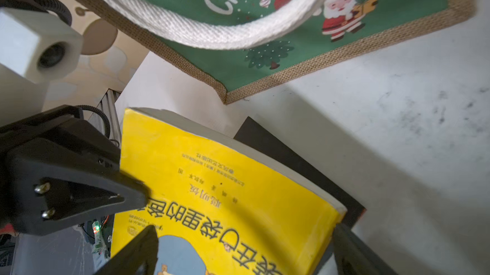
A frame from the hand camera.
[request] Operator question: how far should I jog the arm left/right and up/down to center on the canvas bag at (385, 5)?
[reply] 4.8 inches to the right; 4.2 inches up
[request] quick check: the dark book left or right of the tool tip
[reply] right
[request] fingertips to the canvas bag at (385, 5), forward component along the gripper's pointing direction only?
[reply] about 4.9 inches
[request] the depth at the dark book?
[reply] about 8.8 inches
